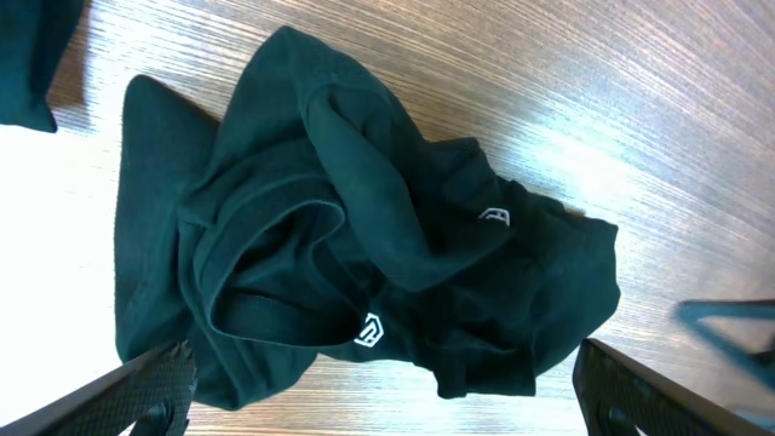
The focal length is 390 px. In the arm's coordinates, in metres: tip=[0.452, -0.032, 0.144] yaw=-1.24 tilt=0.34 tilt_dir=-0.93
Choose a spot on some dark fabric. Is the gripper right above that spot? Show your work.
Dark fabric: at (39, 22)
Going straight down, the gripper lands at: (316, 215)
Gap right in the picture: about -0.102 m
Gap up in the picture: about 0.083 m
Picture right, in the arm's axes = (cos(yaw), sin(yaw)) = (cos(-1.24), sin(-1.24)) = (0.325, -0.946)
Picture up, in the arm's axes = (-sin(yaw), cos(yaw)) = (0.946, 0.325)
Move = gap right * picture right + gap up * picture up = -0.102 * (0.325, -0.946) + 0.083 * (0.946, 0.325) = (0.045, 0.123) m
Goal = tip + move = (0.452, -0.032) + (0.045, 0.123) = (0.497, 0.091) m
Length of the move = sqrt(0.045^2 + 0.123^2) = 0.131 m
Lined up (within 0.02 m)? 0.131 >= 0.02, so no
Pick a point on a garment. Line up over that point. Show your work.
Garment: at (334, 237)
Going straight down, the gripper lands at: (316, 215)
Gap right in the picture: about 0.009 m
Gap up in the picture: about -0.016 m
Picture right, in the arm's axes = (cos(yaw), sin(yaw)) = (cos(-1.24), sin(-1.24)) = (0.325, -0.946)
Picture up, in the arm's axes = (-sin(yaw), cos(yaw)) = (0.946, 0.325)
Move = gap right * picture right + gap up * picture up = 0.009 * (0.325, -0.946) + (-0.016) * (0.946, 0.325) = (-0.012, -0.014) m
Goal = tip + move = (0.452, -0.032) + (-0.012, -0.014) = (0.440, -0.046) m
Length of the move = sqrt((-0.012)^2 + (-0.014)^2) = 0.018 m
Lined up already (within 0.02 m)? 0.018 < 0.02, so yes
